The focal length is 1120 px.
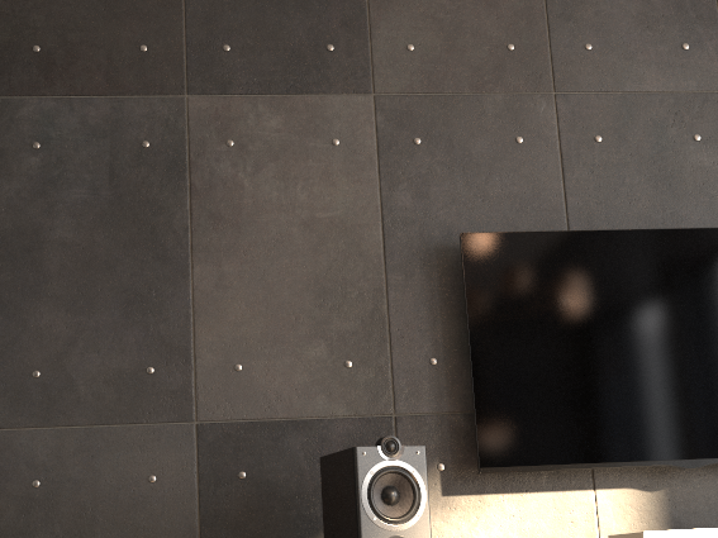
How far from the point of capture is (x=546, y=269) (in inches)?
134

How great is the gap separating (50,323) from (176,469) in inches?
22.3

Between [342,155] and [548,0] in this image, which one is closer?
[342,155]

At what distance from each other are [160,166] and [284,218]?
16.1 inches

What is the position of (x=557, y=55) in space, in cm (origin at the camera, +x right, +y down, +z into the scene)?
(64, -69, 368)

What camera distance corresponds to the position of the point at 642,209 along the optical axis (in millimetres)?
3577

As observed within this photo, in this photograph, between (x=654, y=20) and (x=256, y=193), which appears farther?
(x=654, y=20)

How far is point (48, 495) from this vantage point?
3.10 m

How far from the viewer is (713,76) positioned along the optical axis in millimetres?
3736

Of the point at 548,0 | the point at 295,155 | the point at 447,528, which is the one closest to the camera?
the point at 447,528

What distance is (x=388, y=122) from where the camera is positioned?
3541mm

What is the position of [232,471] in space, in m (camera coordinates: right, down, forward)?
(-0.37, 0.58, 3.19)

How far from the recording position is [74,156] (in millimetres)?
3377

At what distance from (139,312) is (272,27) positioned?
3.31 feet

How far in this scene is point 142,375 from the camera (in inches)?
127

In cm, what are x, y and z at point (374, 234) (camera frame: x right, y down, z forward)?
(5, -10, 344)

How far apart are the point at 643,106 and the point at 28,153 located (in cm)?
194

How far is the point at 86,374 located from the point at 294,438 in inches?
24.9

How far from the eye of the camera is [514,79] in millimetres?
3640

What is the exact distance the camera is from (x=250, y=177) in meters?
3.43

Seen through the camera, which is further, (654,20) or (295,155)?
(654,20)

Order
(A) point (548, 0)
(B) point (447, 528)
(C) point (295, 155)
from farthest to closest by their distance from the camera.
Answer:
1. (A) point (548, 0)
2. (C) point (295, 155)
3. (B) point (447, 528)

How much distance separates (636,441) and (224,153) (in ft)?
4.93
